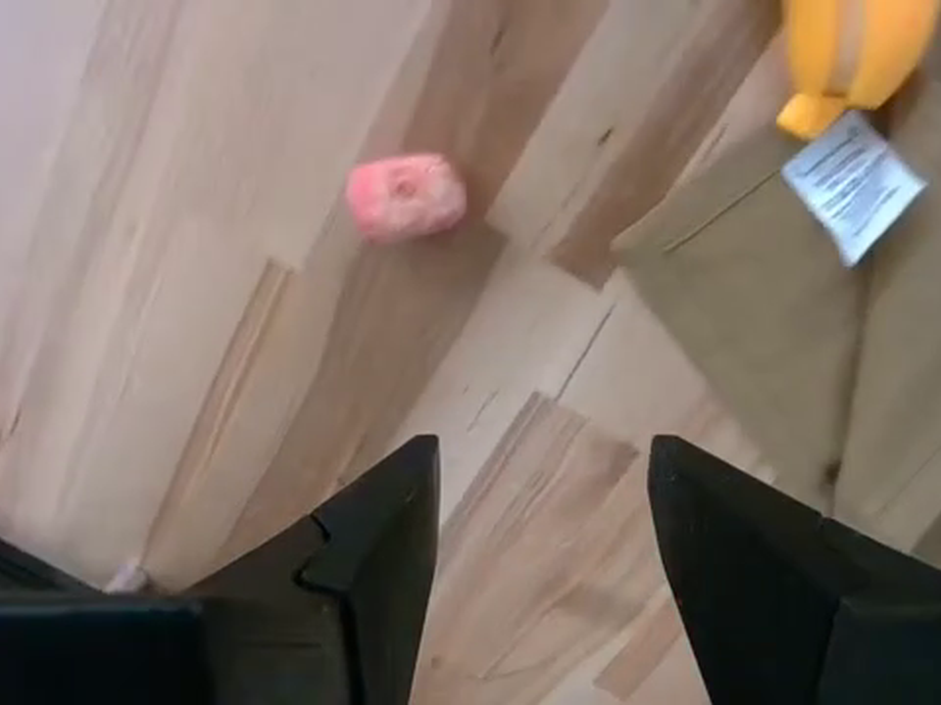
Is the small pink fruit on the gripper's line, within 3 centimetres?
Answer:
No.
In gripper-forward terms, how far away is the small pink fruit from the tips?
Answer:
8.9 centimetres.
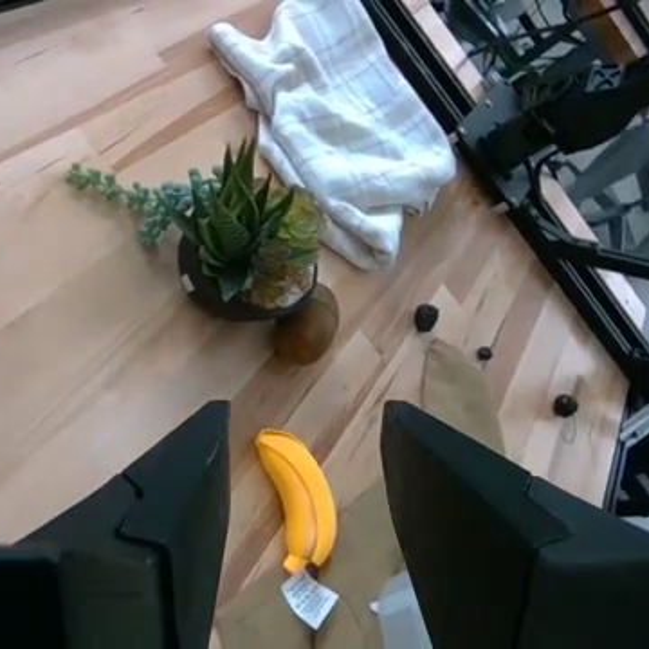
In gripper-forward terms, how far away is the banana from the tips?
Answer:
25.0 centimetres.
